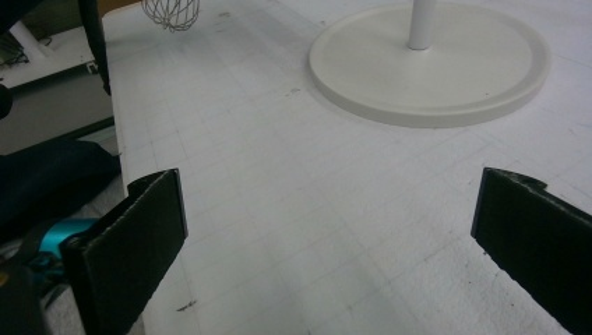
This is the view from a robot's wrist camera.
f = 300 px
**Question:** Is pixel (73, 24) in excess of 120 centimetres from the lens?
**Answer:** Yep

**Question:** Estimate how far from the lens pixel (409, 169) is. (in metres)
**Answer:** The depth is 0.201 metres.

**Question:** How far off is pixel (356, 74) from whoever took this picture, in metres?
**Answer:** Around 0.266 metres.

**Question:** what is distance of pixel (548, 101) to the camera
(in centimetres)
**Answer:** Looks like 22.5 centimetres.

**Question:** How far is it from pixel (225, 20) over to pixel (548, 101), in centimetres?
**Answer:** It's about 38.1 centimetres.

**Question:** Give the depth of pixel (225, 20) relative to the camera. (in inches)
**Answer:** It's about 16.6 inches away.

